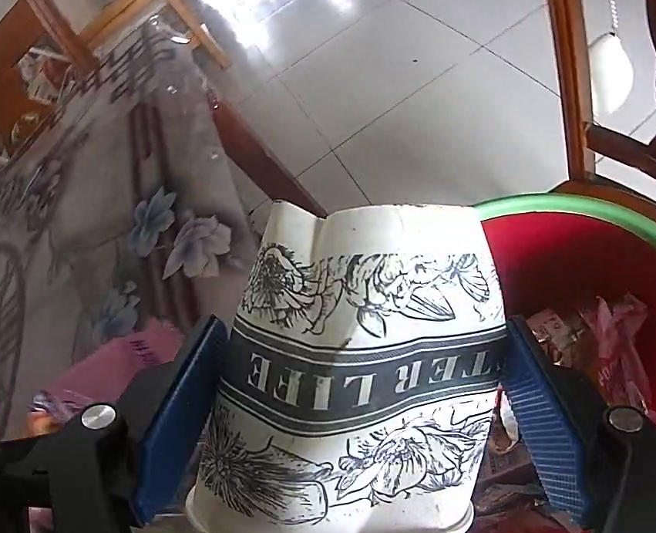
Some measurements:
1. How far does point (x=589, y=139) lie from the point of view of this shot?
That's 50.1 centimetres.
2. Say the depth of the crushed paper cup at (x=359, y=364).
Looks like 9.0 centimetres.
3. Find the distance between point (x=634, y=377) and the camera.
Approximately 27.8 centimetres.
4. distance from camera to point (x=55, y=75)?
Estimated at 159.0 centimetres.
